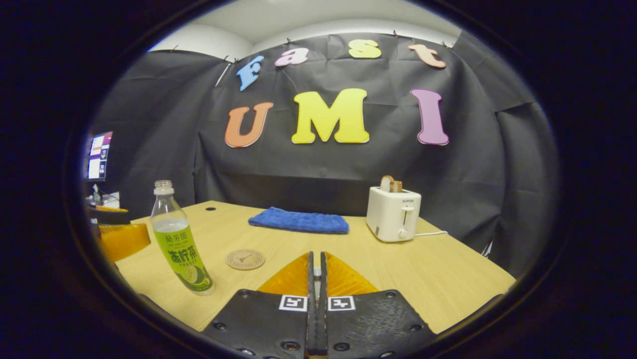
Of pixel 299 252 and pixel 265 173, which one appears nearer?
pixel 299 252

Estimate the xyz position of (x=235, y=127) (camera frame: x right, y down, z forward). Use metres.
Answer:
(-0.500, -0.369, 0.770)

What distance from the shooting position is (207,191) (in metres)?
0.826

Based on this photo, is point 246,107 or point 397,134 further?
point 246,107

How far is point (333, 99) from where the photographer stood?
64.9 cm

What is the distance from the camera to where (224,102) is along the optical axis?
78.9 centimetres

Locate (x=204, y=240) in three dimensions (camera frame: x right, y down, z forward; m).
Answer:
(-0.335, 0.184, 0.333)

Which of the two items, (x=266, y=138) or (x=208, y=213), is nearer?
(x=208, y=213)

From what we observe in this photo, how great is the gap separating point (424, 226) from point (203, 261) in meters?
0.737

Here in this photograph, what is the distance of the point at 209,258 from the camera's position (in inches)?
10.10

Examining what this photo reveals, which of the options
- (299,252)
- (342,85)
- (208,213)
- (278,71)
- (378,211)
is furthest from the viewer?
(278,71)

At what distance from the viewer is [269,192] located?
73.3 centimetres

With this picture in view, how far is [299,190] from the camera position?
70.6 cm

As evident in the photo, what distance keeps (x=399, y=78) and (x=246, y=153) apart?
0.910 metres

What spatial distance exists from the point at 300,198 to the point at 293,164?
17.4 centimetres

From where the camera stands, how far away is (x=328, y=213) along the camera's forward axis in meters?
0.696

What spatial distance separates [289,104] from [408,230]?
803 millimetres

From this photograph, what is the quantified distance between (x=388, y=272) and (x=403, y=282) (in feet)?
0.164

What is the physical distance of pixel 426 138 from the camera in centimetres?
52.6

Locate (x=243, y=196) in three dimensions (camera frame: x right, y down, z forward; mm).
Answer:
(-414, 80, 767)

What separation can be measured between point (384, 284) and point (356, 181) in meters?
0.481

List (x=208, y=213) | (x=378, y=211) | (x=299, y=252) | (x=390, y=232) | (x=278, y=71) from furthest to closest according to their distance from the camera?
(x=278, y=71)
(x=208, y=213)
(x=378, y=211)
(x=390, y=232)
(x=299, y=252)

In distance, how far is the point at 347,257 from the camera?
348mm
